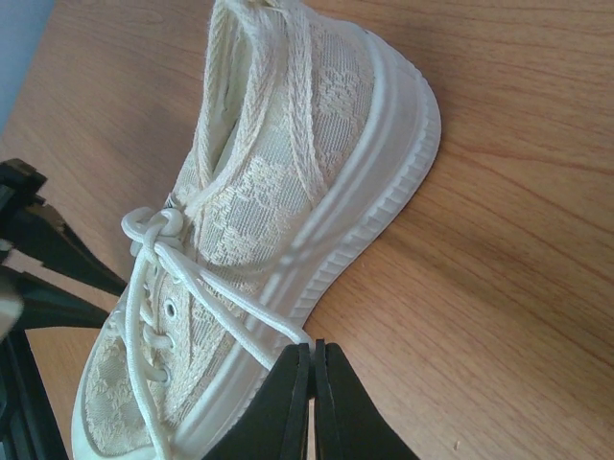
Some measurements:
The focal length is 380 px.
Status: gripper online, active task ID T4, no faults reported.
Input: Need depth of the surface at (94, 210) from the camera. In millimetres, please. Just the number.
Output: 329
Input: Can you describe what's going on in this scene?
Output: A white, lace-patterned sneaker rests on a wood-grain surface. Dark gripper fingers at the bottom are holding part of its lace, and another dark pair of pointed tips is at the left edge.
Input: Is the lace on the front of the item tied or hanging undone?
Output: It is tied, with a knot near the top of the eyelets.
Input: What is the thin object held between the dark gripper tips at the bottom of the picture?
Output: A white shoelace
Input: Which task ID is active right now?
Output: T4
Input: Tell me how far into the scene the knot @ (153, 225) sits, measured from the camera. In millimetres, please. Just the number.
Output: 136
